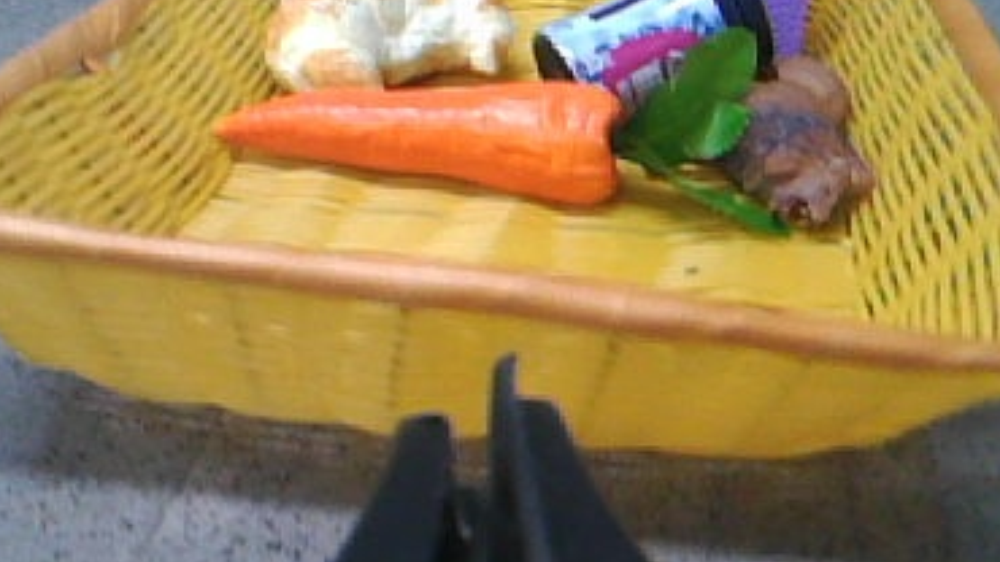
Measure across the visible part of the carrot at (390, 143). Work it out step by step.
True size ≈ 13.3 cm
Edges: (225, 143), (609, 143)
Size in the image = 609 - 225 = 384 px
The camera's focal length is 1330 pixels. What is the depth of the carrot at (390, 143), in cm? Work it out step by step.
Distance from the camera = focal length * true size / size in the image = 1330 * 13.3 / 384 = 46.1 cm
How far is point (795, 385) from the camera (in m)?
0.28
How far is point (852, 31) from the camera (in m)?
0.54
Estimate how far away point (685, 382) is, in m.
0.29
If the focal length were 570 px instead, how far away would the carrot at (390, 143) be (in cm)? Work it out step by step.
Distance from the camera = focal length * true size / size in the image = 570 * 13.3 / 384 = 19.7 cm
